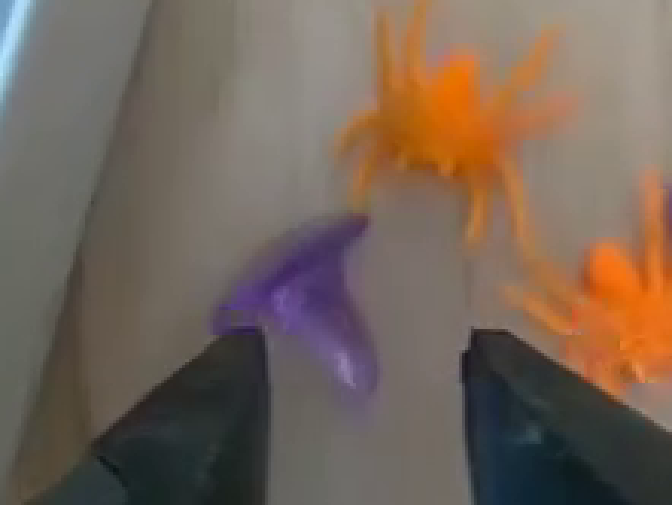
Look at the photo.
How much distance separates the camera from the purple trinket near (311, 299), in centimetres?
approx. 12.8 centimetres

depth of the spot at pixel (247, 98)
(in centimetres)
approx. 13.4 centimetres

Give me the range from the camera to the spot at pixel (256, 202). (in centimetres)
approx. 13.2 centimetres

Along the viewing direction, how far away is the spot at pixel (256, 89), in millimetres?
approx. 134 millimetres

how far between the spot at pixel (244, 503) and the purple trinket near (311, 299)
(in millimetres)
approx. 46 millimetres

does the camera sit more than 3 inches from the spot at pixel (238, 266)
yes

